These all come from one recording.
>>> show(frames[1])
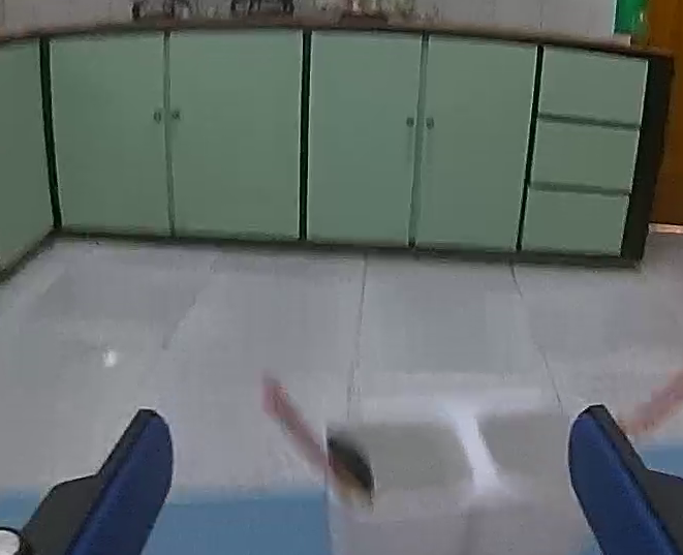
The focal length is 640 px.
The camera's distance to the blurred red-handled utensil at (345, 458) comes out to 0.32 meters.
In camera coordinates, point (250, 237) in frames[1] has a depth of 2.15 meters.
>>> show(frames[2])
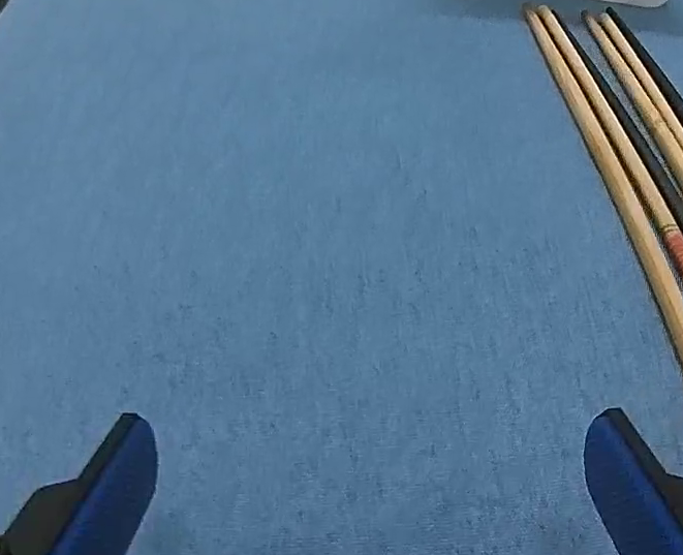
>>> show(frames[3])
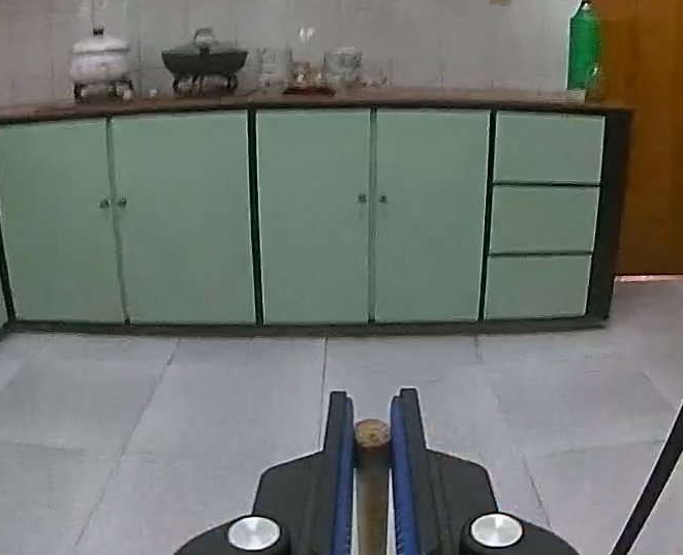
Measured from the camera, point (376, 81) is 2.30 meters away.
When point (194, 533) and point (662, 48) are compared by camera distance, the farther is point (662, 48).
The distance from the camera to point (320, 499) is 0.09 meters.
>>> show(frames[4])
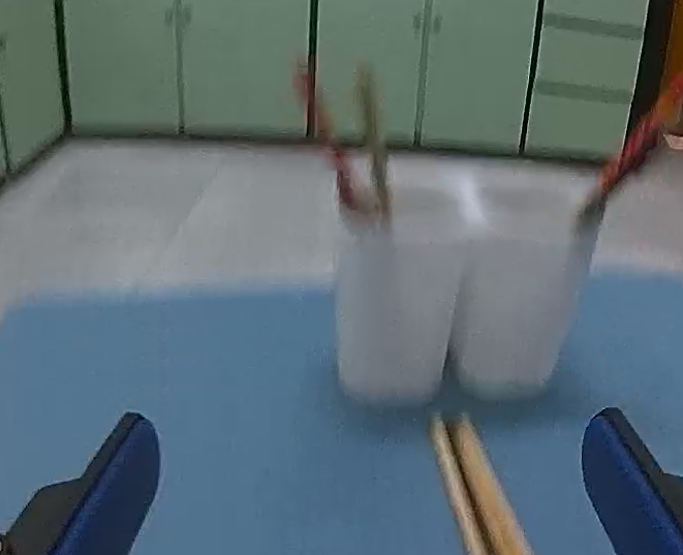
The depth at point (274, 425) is 0.36 meters.
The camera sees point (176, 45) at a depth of 2.00 meters.
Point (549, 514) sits 0.31 meters from the camera.
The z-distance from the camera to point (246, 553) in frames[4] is 0.28 meters.
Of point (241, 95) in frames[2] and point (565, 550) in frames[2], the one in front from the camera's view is point (565, 550) in frames[2].
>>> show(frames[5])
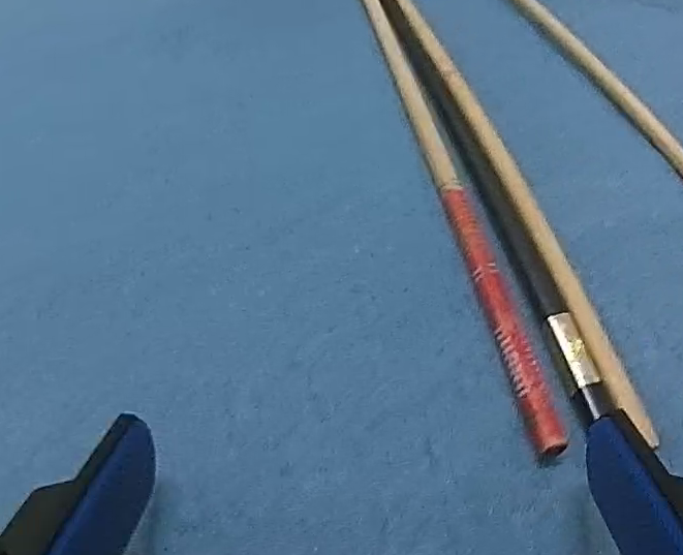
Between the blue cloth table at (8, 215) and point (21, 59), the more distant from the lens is point (21, 59).
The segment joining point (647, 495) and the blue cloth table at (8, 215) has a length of 0.18 meters.
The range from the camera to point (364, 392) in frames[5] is 0.14 meters.
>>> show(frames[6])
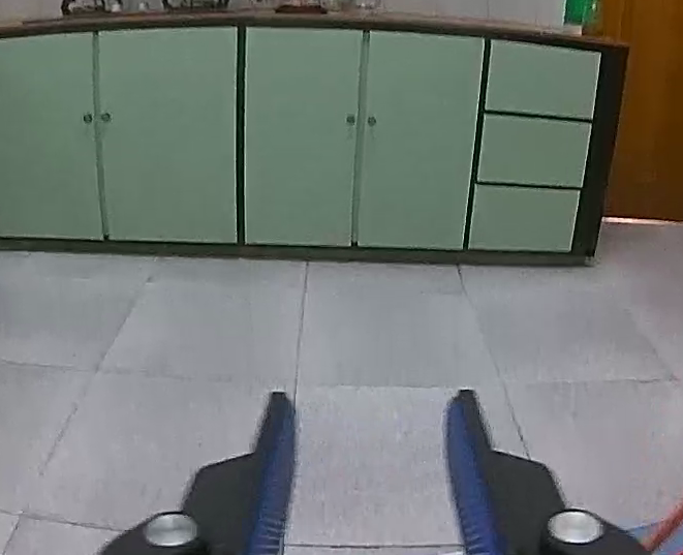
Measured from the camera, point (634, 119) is 2.37 meters away.
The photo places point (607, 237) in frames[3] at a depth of 1.96 meters.
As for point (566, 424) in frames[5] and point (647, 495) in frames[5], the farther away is point (566, 424) in frames[5].
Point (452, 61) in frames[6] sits 1.77 meters from the camera.
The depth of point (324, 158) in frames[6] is 1.91 meters.
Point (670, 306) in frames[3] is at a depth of 2.26 meters.
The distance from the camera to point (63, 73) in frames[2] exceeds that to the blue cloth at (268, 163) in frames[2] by 0.04 meters.
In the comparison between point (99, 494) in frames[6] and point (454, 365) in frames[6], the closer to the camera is point (99, 494) in frames[6].
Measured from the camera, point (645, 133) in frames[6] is 2.40 meters away.
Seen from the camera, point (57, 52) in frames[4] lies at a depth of 2.01 meters.
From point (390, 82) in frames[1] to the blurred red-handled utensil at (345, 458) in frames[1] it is 1.73 meters.
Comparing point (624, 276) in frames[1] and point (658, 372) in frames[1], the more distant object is point (624, 276) in frames[1].
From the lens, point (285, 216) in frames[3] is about 1.95 meters away.
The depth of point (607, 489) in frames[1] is 0.10 meters.
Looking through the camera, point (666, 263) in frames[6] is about 2.15 meters away.
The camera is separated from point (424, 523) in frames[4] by 0.30 meters.
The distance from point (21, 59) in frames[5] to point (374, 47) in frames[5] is 0.15 meters.
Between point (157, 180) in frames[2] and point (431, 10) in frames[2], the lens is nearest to point (157, 180) in frames[2].
